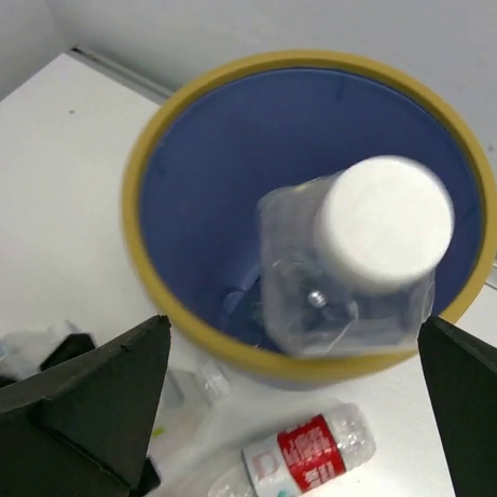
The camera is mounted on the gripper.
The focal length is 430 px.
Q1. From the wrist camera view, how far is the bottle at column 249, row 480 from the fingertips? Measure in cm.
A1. I estimate 31.5 cm.

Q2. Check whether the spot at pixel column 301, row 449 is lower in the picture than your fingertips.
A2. Yes.

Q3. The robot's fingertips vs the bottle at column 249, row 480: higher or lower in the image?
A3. The robot's fingertips are higher in the image.

